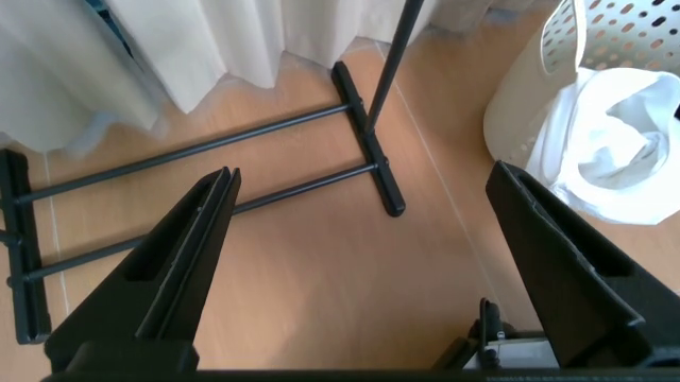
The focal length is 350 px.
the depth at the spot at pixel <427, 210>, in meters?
0.802
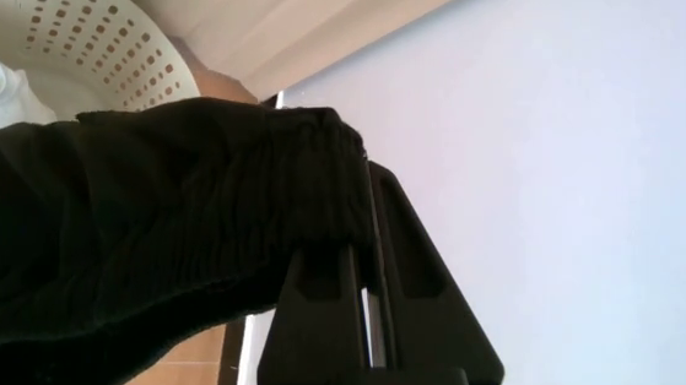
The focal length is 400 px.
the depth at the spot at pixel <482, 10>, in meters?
0.799
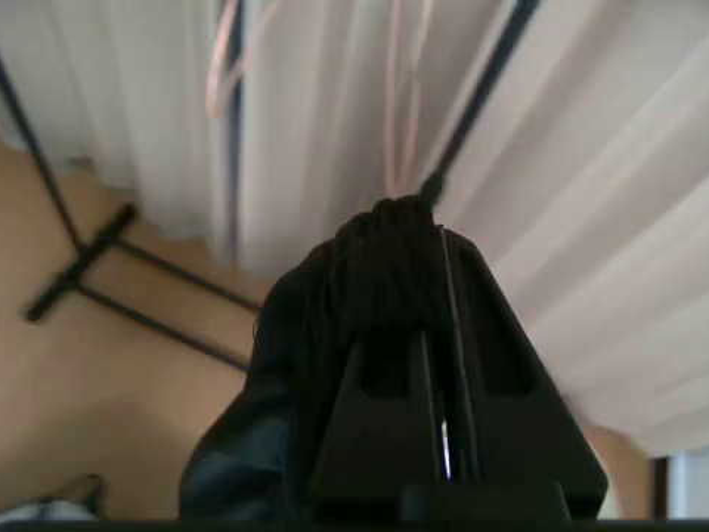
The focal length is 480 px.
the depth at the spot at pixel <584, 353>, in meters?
1.142
